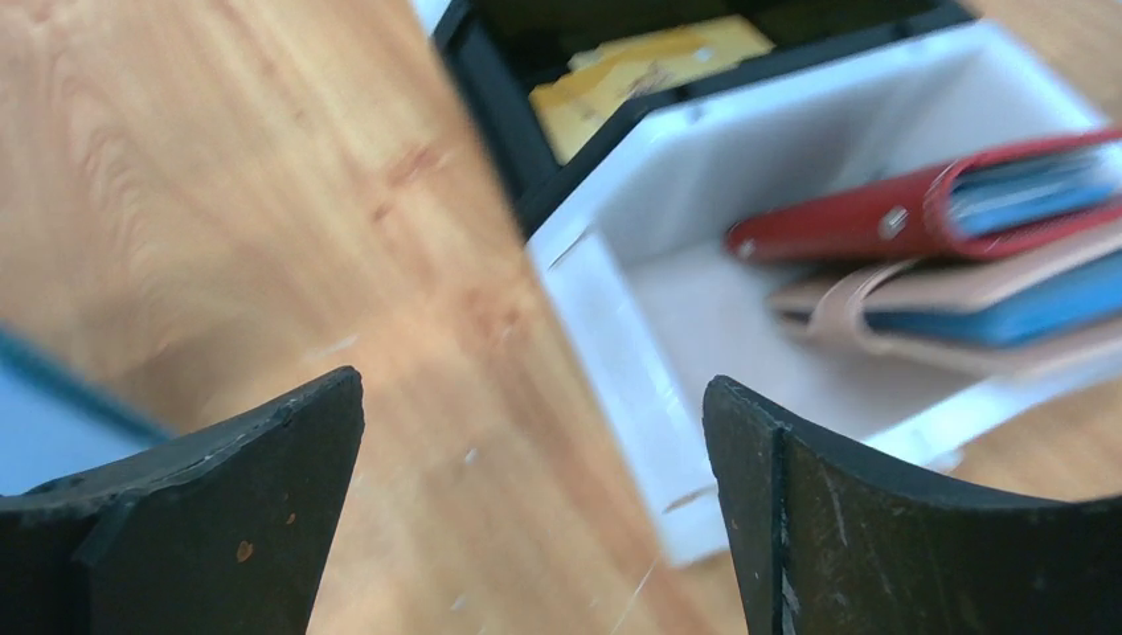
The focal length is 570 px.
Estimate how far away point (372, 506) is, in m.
0.197
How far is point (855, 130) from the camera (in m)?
0.215
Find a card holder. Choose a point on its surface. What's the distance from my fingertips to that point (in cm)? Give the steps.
Where the fingertips would meet: pixel (532, 383), depth ≈ 14.9 cm
Card holder: pixel (893, 218), depth ≈ 15.4 cm
Ahead = object depth − fingertip depth = 15.4 − 14.9 = 0.5 cm
Right of the fingertips ≈ 9.9 cm
Down from the fingertips ≈ -4.4 cm
Distance = √(ahead² + right² + down²) = √(0.5² + 9.9² + (-4.4)²) = 10.8 cm
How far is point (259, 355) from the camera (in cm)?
22.0
